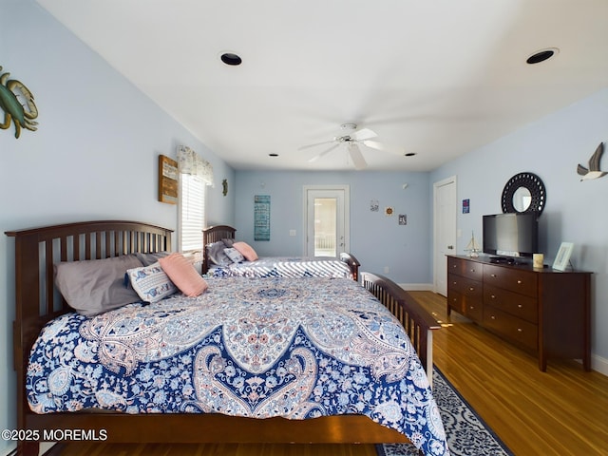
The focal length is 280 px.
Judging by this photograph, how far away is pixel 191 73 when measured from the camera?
2.21 m

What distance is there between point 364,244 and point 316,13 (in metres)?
4.76

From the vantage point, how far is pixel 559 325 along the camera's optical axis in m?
2.54

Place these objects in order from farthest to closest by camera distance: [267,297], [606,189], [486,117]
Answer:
[486,117] > [606,189] > [267,297]

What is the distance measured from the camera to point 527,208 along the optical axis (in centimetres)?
329

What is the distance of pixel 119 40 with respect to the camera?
1.84 meters

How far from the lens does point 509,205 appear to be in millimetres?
3576

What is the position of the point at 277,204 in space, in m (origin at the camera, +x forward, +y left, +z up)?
(5.86, 0.54, 0.48)

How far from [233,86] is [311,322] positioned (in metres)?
2.02

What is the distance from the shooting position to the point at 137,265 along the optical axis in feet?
6.78

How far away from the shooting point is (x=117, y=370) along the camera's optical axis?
4.70ft

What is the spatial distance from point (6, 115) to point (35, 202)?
0.46 meters

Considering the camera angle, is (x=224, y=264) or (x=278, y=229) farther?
(x=278, y=229)

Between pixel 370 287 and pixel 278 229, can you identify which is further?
pixel 278 229

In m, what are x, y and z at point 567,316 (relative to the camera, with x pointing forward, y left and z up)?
(2.54, -2.38, -0.80)

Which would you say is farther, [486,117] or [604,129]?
[486,117]

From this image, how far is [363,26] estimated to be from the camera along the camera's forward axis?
1.68 m

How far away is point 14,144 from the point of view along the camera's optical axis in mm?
1481

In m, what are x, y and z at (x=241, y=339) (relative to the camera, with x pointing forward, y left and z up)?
(1.48, 0.33, -0.58)

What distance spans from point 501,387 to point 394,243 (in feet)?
12.5

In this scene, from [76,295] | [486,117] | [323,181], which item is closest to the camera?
[76,295]

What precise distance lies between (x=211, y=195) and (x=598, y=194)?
4477 mm

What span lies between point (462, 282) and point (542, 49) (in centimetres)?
272
